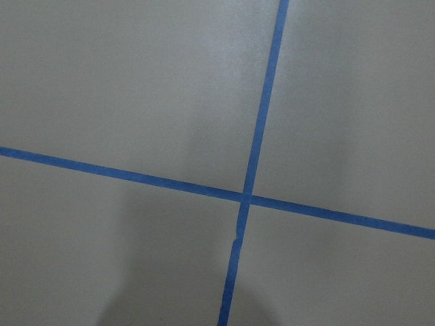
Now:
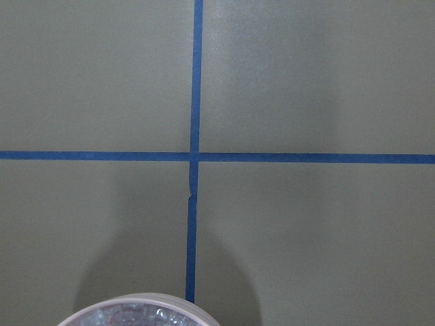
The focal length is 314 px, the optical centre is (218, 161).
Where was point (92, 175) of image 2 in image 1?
[136, 198]
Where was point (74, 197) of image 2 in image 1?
[113, 218]
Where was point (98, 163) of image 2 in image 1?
[145, 187]
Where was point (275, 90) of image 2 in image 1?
[342, 144]
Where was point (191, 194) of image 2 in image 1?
[236, 237]
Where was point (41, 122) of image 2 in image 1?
[92, 134]
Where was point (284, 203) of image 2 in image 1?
[333, 264]
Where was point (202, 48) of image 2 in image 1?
[272, 87]
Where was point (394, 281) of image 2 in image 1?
out of view
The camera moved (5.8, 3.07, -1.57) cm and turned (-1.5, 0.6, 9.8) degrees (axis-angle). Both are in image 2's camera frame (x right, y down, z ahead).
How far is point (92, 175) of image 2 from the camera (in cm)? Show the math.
Match in image 1: (136, 198)
Lens distortion: small
Corrected for the turn = (136, 198) rotated by (1.5, -0.6, -9.8) degrees = (140, 203)
Parallax in x = 140 - 92 = 48 px
Pixels from centre = 140 - 218 = -78 px
Depth = (focal length * move right - pixels from centre * move ahead) / parallax = (314 * 5.8 - (-78) * (-1.57)) / 48 = (1821.2 - 122.46) / 48 = 1698.74 / 48 = 35.4 cm
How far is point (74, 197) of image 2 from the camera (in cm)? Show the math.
Match in image 1: (113, 218)
Lens distortion: small
Corrected for the turn = (113, 218) rotated by (1.5, -0.6, -9.8) degrees = (120, 227)
Parallax in x = 120 - 74 = 46 px
Pixels from centre = 120 - 218 = -98 px
Depth = (focal length * move right - pixels from centre * move ahead) / parallax = (314 * 5.8 - (-98) * (-1.57)) / 46 = (1821.2 - 153.86) / 46 = 1667.34 / 46 = 36.2 cm
